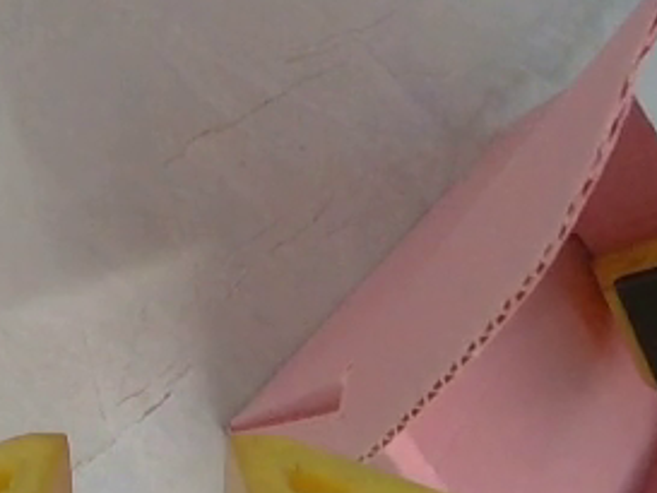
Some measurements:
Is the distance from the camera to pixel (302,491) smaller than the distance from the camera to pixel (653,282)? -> yes
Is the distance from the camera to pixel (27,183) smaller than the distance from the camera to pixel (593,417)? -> yes
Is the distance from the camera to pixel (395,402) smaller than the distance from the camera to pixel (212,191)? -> yes
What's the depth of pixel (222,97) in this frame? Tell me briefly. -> The camera is 23.1 centimetres from pixel (222,97).
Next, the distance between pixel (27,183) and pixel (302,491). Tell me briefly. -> That's roughly 12.5 centimetres.
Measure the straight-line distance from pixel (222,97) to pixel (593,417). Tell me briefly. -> Roughly 13.8 centimetres in a straight line.
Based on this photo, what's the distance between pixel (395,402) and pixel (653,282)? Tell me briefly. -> Roughly 12.0 centimetres in a straight line.
